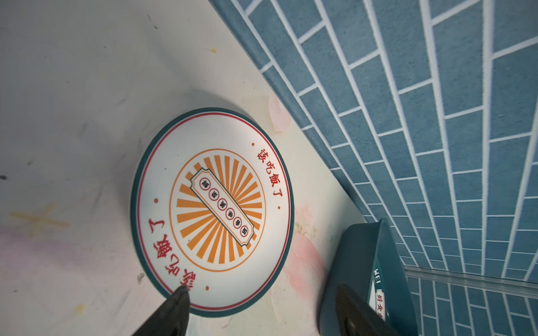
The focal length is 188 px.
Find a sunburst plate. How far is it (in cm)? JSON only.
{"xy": [213, 209], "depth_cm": 18.5}
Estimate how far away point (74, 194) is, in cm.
11.9
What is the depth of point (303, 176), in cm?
31.0
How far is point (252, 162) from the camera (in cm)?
22.4
